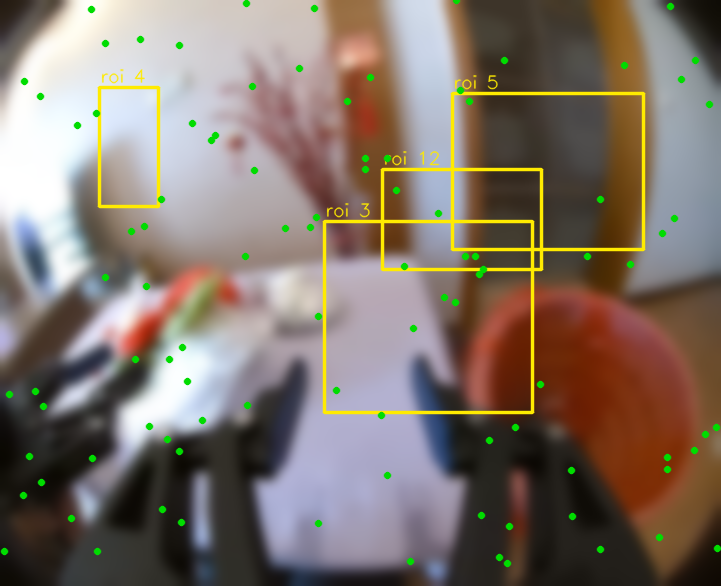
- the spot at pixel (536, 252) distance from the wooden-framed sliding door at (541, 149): 55.0cm
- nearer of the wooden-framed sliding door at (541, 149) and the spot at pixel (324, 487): The spot at pixel (324, 487)
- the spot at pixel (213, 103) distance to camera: 67.5cm
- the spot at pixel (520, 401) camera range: 33.1cm
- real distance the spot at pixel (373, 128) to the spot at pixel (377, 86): 43.6cm
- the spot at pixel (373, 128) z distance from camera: 37.8cm
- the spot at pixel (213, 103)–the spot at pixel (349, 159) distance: 58.5cm
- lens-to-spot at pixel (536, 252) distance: 126.2cm
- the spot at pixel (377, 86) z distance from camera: 64.4cm
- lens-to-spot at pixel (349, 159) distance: 57.5cm
